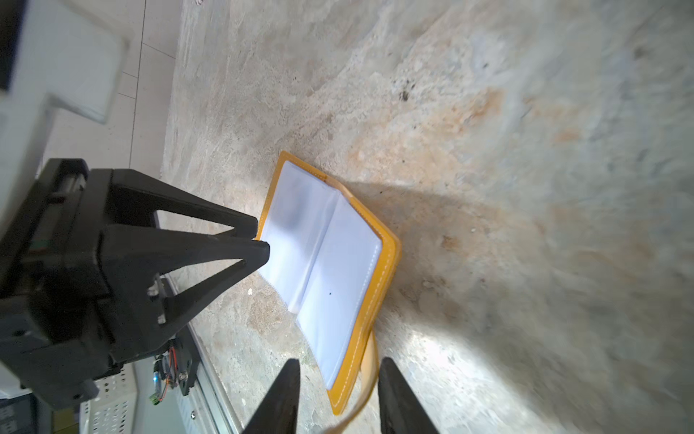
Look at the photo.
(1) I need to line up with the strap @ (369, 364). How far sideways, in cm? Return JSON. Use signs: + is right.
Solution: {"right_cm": 2.0}
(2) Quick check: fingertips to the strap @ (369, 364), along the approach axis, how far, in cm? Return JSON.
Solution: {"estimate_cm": 3.5}
